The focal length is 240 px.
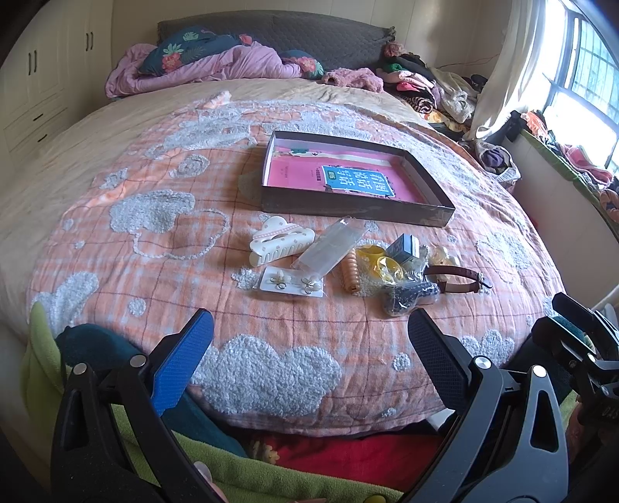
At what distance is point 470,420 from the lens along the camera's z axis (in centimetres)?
3.9

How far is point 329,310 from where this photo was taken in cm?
23.7

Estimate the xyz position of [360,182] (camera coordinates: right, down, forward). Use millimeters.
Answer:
(90, -111, 398)

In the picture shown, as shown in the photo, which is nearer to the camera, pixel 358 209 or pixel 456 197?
pixel 358 209

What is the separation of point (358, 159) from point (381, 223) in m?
0.202

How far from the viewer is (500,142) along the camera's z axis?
1.385m

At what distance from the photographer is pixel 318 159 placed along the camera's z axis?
447 mm

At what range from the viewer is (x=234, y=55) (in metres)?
1.084

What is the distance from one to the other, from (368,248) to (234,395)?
0.227 metres

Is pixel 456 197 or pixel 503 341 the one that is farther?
pixel 456 197

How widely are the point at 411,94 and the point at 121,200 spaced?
72.37 inches

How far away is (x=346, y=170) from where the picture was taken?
1.388ft

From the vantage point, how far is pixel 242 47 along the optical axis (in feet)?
3.544

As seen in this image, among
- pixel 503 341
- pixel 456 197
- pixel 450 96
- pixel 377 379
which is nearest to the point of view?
pixel 377 379

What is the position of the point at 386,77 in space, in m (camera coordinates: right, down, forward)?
(0.621, -1.346, 1.480)

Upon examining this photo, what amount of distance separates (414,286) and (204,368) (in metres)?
0.234

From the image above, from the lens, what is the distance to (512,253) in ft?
1.167
